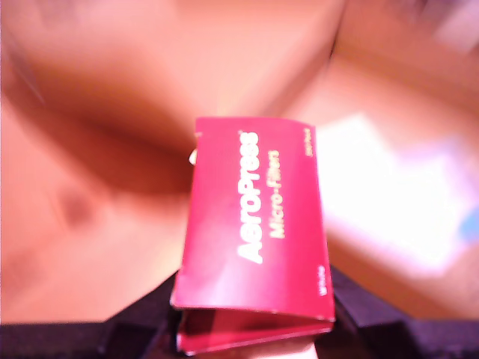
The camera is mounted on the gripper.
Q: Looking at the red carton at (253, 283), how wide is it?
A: about 3.5 centimeters
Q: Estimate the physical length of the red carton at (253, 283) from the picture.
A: about 6.1 centimeters
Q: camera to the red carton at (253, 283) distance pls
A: about 7.7 centimeters
